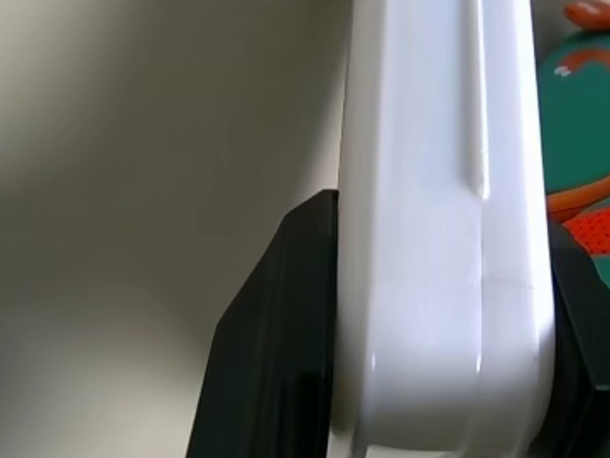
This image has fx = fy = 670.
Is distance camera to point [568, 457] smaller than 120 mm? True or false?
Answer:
true
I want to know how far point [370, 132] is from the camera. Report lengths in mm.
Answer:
98 mm
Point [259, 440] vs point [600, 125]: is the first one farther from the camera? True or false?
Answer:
false
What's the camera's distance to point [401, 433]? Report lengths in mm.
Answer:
88 mm
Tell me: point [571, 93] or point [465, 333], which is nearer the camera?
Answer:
point [465, 333]
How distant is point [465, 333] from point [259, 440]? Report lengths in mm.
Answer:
30 mm
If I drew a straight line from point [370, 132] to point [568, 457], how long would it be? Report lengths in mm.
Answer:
52 mm
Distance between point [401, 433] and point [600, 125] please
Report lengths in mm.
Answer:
234 mm
